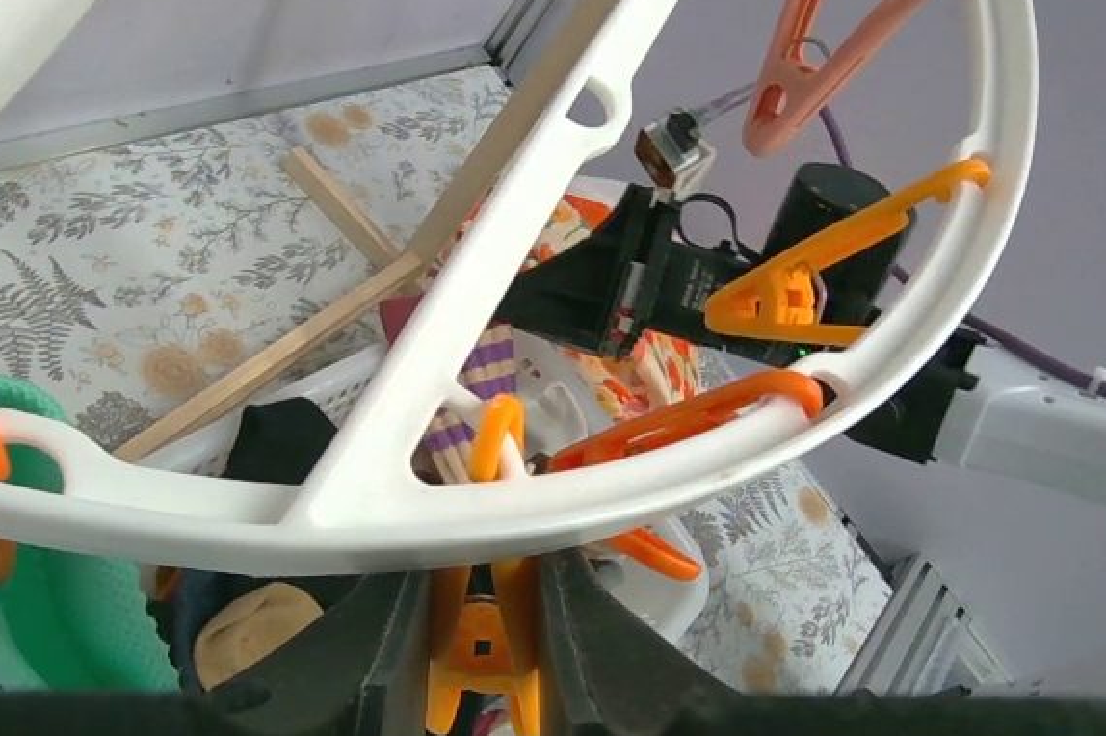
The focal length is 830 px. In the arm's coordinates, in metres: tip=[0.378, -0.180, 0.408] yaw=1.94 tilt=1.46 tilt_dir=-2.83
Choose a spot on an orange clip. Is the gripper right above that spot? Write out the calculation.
Orange clip: at (488, 634)
Spot straight below the gripper: (487, 530)
Gap right in the picture ~ -0.006 m
Gap up in the picture ~ -0.023 m
Picture right, in the arm's axes = (cos(yaw), sin(yaw)) = (cos(1.94), sin(1.94)) = (-0.361, 0.933)
Picture up, in the arm's axes = (-sin(yaw), cos(yaw)) = (-0.933, -0.361)
Move = gap right * picture right + gap up * picture up = -0.006 * (-0.361, 0.933) + (-0.023) * (-0.933, -0.361) = (0.024, 0.003) m
New position = tip + move = (0.378, -0.180) + (0.024, 0.003) = (0.402, -0.177) m
Length of the move = sqrt(0.024**2 + 0.003**2) = 0.024 m
Lined up (within 0.02 m)? 0.024 >= 0.02, so no
